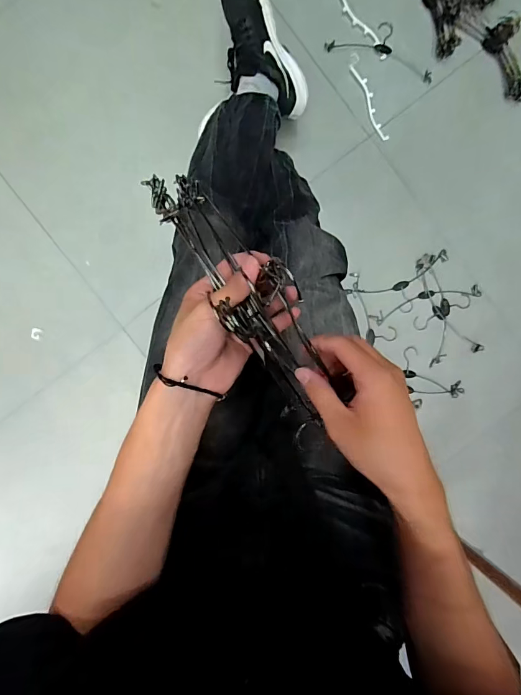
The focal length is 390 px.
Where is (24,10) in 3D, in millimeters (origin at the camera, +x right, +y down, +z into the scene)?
(-585, -835, 957)

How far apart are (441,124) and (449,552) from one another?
3.308 ft

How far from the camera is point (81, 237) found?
942 millimetres

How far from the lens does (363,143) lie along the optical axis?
94.5 cm

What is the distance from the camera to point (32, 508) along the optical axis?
37.15 inches

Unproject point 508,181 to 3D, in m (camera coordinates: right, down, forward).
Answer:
(0.634, -0.425, 0.987)

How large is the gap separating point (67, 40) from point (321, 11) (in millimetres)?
629

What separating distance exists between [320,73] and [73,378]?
37.73 inches

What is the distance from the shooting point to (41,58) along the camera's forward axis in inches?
37.32

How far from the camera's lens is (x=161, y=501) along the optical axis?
0.34m

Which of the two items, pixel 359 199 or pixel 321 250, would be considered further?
pixel 359 199

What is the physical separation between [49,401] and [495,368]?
1.11 metres

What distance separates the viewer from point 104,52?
0.95 meters

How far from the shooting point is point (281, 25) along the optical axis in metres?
0.92

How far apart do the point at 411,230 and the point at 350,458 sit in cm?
80.9

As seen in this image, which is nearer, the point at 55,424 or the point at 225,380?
the point at 225,380

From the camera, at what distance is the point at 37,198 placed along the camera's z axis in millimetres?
913

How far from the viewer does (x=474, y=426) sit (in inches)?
38.36

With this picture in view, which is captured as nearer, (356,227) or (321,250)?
(321,250)

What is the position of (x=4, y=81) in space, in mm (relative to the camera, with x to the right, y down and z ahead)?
(-630, -655, 948)

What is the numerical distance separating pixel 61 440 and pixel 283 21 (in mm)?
1152

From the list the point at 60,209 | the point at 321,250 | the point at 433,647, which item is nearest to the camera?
the point at 433,647

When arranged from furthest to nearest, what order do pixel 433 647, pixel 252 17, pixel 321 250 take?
1. pixel 252 17
2. pixel 321 250
3. pixel 433 647
